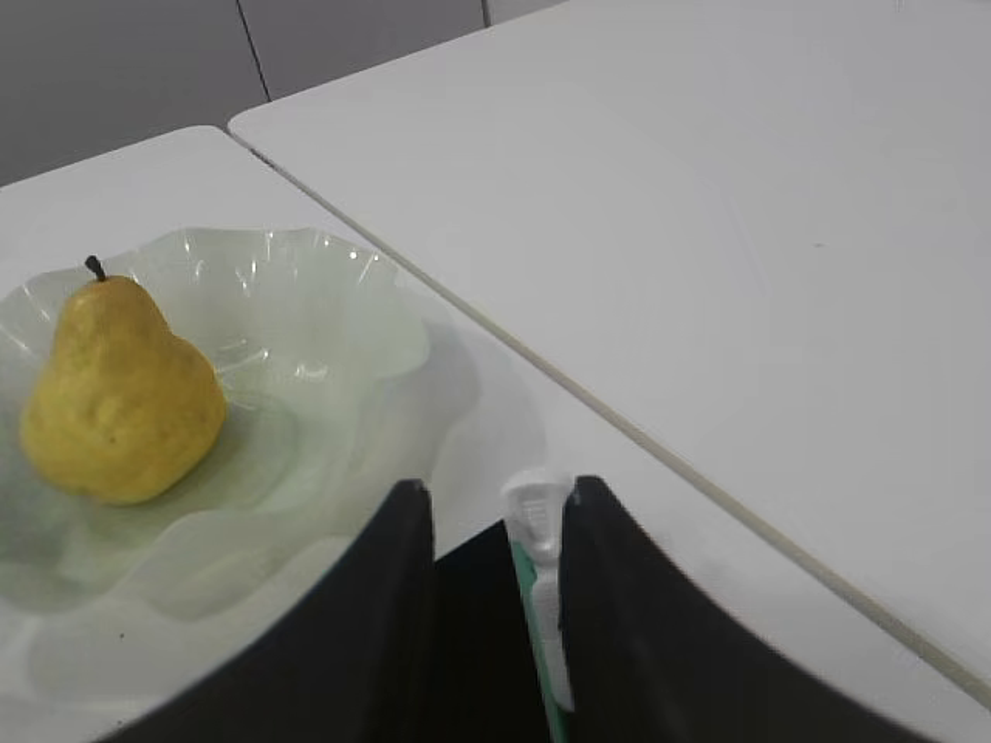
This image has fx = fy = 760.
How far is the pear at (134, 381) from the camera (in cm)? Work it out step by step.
Real size ≈ 7.3 cm
Edge pixels: (78, 492), (167, 320)
Size in the image = √((167 - 78)² + (492 - 320)²) = 194 px
Distance = focal length · real size / size in the image = 760 · 7.3 / 194 = 28.6 cm
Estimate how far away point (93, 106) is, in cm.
106.2
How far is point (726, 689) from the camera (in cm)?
6.6
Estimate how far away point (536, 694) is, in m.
0.161
